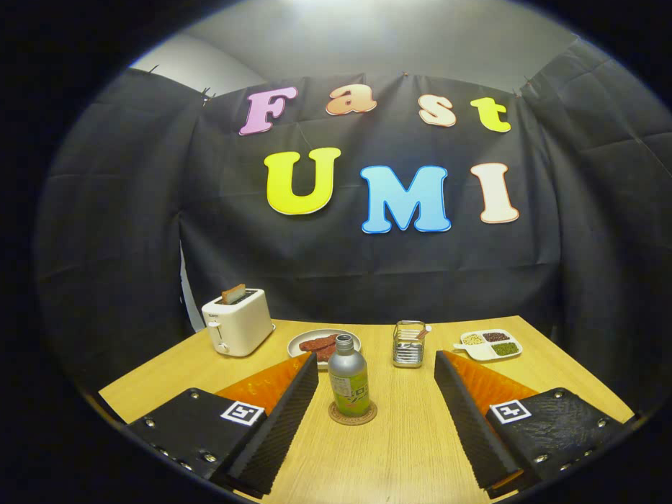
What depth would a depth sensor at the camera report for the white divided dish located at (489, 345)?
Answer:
44.3 centimetres
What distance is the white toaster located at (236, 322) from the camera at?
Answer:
56.2 centimetres
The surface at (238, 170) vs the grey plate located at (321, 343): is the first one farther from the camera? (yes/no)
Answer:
yes
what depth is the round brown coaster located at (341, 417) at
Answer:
31.1 centimetres
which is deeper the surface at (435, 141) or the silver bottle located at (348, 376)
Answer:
the surface at (435, 141)
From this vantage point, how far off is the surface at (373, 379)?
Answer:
42.1 centimetres
